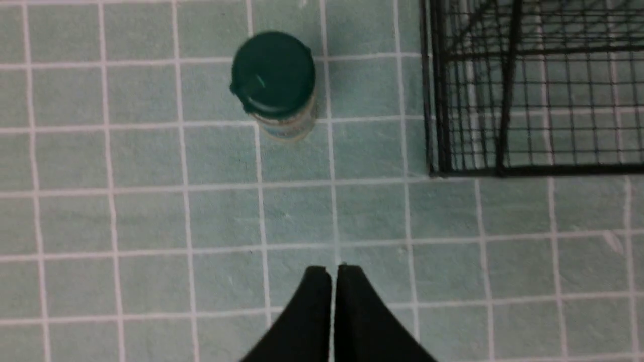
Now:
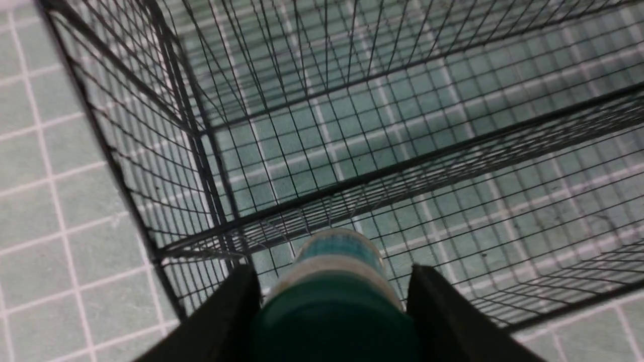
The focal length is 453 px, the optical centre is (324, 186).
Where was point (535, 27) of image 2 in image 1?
out of view
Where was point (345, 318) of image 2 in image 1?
moved
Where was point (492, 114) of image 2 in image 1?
out of view
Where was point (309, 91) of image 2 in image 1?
out of view
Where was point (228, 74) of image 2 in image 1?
out of view
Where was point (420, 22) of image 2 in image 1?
out of view
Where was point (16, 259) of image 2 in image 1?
[200, 14]
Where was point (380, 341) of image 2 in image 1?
moved
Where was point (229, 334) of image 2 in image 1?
on the gripper
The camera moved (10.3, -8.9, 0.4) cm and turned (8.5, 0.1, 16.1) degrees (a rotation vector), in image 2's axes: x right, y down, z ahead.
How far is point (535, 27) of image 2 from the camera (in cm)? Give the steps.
Match in image 1: out of view, so can't triangulate
Estimated depth ≈ 33.6 cm
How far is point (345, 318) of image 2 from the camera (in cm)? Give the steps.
Match in image 1: it moved, so can't triangulate
Estimated depth ≈ 8.8 cm
